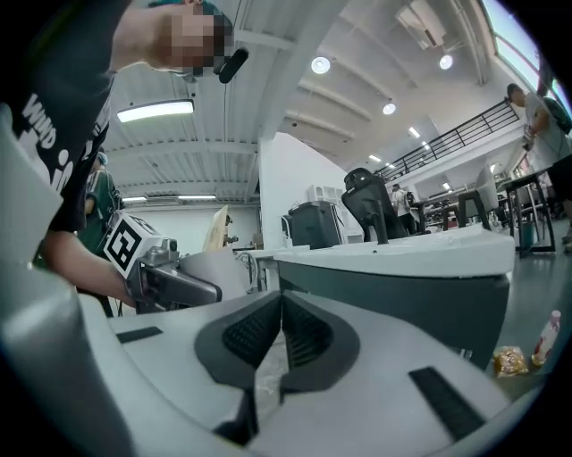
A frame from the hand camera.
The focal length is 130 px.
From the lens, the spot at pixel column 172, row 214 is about 4.1 meters away.
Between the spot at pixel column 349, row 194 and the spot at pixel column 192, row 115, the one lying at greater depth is the spot at pixel column 192, row 115.
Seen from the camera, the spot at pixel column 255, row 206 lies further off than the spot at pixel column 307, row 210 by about 3.3 meters.
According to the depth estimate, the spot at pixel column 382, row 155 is 5.3 meters from the camera.
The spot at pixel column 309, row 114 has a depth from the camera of 4.7 meters.
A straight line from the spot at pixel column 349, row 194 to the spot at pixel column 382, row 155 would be 6.7 meters long.
